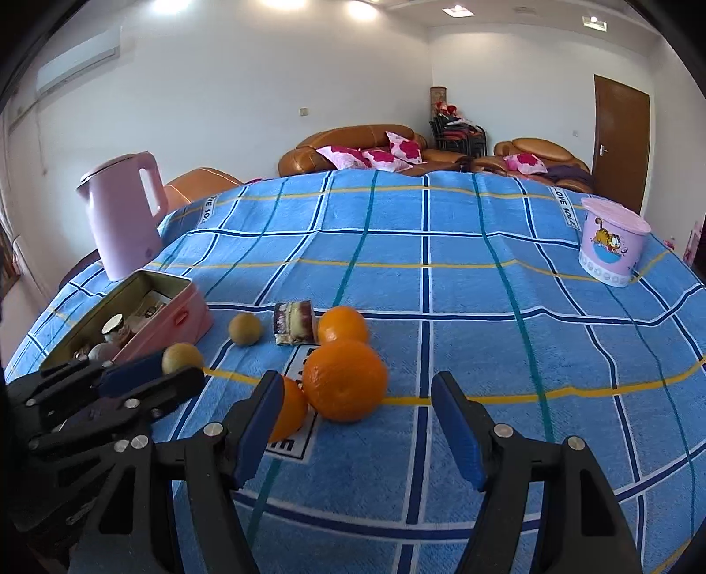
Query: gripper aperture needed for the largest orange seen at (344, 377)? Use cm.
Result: 4.6 centimetres
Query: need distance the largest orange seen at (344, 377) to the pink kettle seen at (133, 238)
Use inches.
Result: 18.5 inches
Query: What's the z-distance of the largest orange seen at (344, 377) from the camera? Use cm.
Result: 13.5 centimetres
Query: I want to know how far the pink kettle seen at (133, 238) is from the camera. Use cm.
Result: 34.9 centimetres
